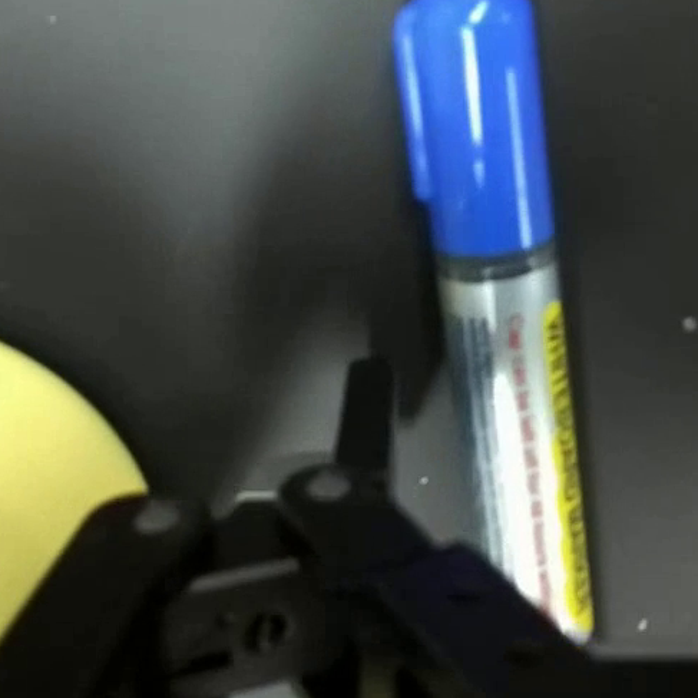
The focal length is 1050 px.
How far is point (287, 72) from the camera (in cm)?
15.6
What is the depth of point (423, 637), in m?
0.089
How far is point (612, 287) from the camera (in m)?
0.169
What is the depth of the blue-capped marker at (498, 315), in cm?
15.5
